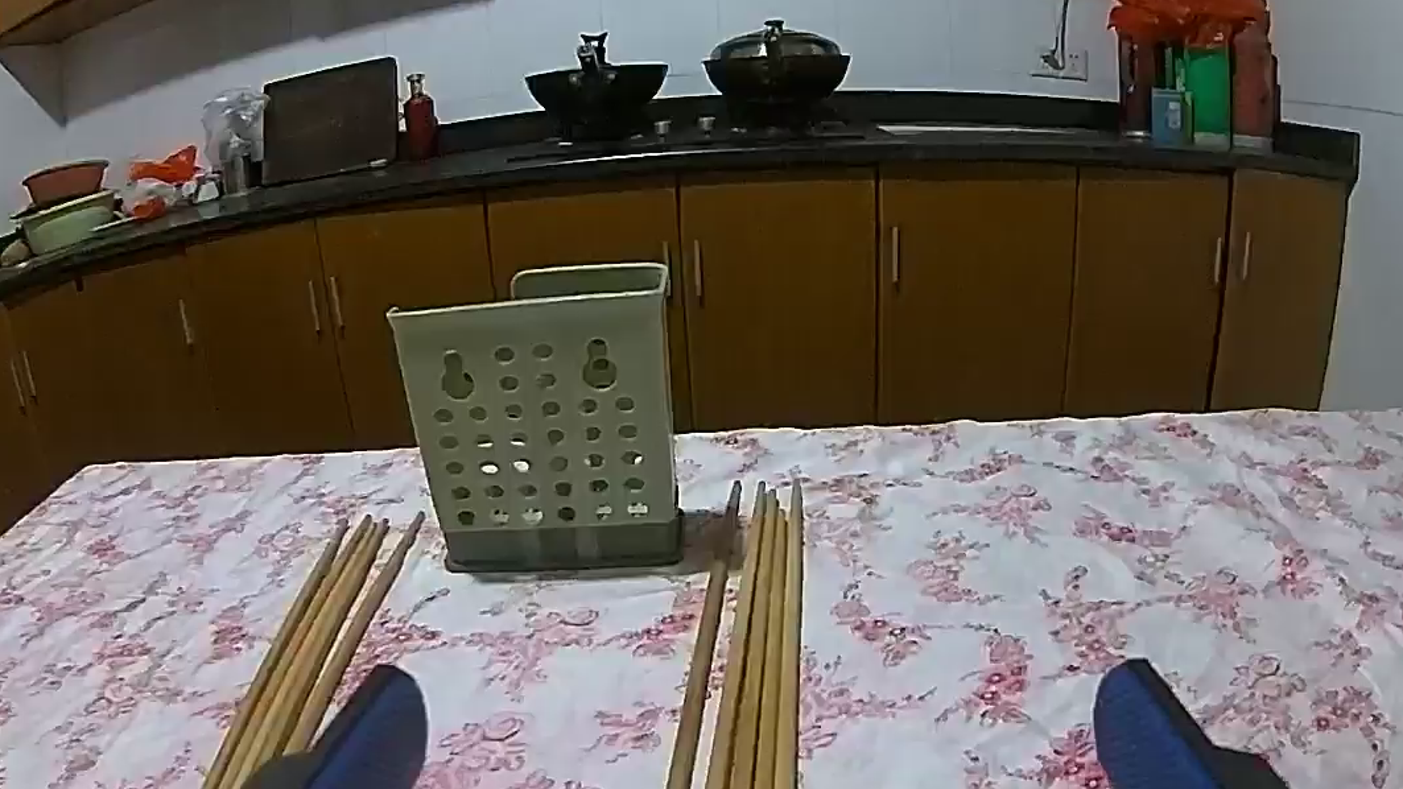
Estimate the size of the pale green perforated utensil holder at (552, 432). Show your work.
Physical size ~ 15.8 cm
Edges: (526, 271), (545, 572)
Apparent size = sqrt((545 - 526)**2 + (572 - 271)**2) = 302 px
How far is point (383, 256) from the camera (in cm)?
148.2
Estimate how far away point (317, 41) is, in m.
1.772
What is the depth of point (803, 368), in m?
1.623
